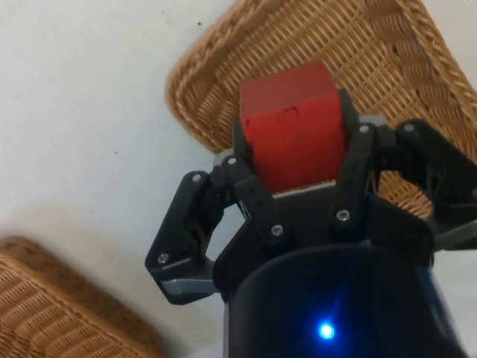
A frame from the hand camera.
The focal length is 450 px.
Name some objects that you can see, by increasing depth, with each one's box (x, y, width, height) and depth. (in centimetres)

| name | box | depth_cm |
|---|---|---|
| brown wicker basket | [166, 0, 311, 216] | 39.2 |
| brown wicker basket | [0, 239, 162, 119] | 57.4 |

